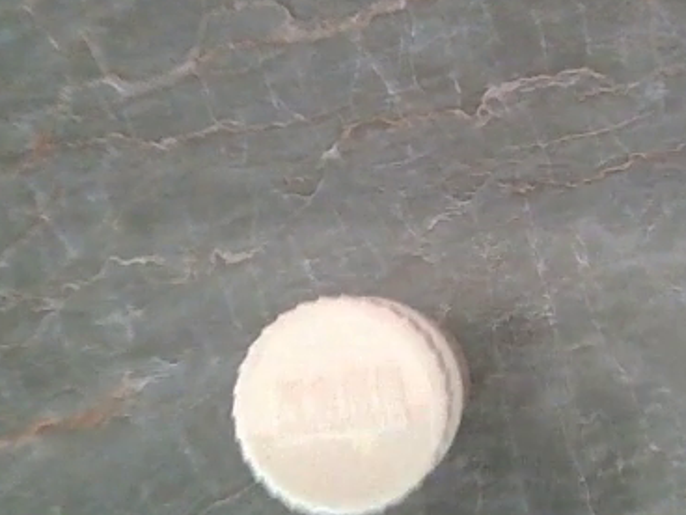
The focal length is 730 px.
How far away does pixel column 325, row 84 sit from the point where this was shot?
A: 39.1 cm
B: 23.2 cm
B
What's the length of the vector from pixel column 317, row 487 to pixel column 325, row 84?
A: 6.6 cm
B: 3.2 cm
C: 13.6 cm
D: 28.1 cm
C
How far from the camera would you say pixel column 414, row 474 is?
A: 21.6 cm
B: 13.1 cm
B
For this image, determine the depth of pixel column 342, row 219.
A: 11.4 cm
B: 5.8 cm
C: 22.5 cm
C
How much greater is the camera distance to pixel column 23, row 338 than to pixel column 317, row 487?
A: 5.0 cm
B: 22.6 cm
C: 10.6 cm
C
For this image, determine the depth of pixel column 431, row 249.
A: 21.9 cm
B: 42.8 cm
A
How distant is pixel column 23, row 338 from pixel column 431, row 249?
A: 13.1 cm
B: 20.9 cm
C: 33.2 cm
A
